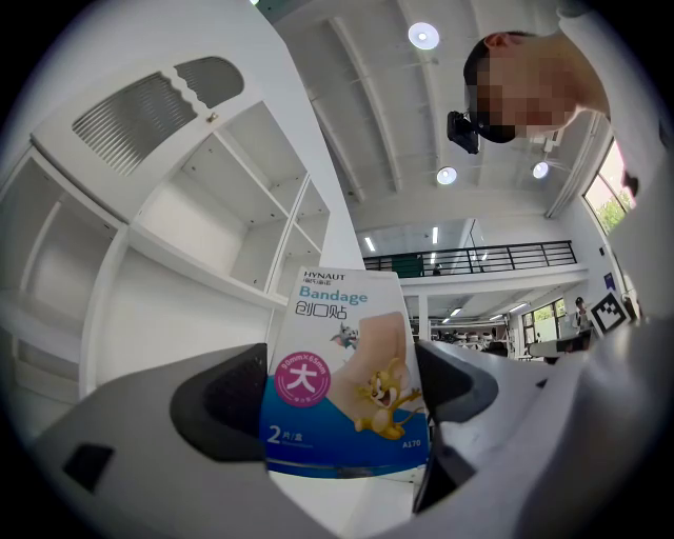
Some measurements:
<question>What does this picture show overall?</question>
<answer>A fisheye view from a gripper holds up a cartoon-decorated bandage box beside white shelves in a bright room, with a person whose face is blurred at the upper right.</answer>
<question>Distance to pixel [257, 273] exceeds distance to the bandage box near [342, 380] by how much in m?</question>
<answer>by 0.4 m</answer>
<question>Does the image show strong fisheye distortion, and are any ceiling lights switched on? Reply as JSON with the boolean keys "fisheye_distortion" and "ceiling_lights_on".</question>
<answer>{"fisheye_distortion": true, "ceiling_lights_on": true}</answer>
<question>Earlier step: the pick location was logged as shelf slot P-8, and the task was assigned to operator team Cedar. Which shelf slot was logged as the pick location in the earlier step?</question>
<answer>The pick location was logged as shelf slot P-8.</answer>
<question>Need depth of pixel [458, 297] from the camera. Report lengths in m.</question>
<answer>Looks like 3.9 m.</answer>
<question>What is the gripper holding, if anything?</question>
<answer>A box of bandages</answer>
